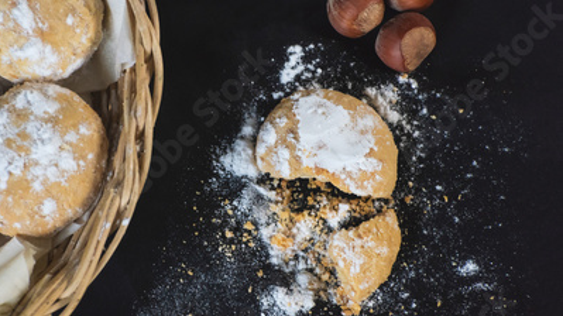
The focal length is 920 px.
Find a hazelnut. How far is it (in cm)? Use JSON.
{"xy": [405, 41], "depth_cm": 31.4}
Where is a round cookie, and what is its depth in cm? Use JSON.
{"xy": [35, 160], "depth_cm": 27.0}
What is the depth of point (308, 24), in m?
0.326
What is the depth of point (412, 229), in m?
0.330
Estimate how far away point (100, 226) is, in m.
0.270
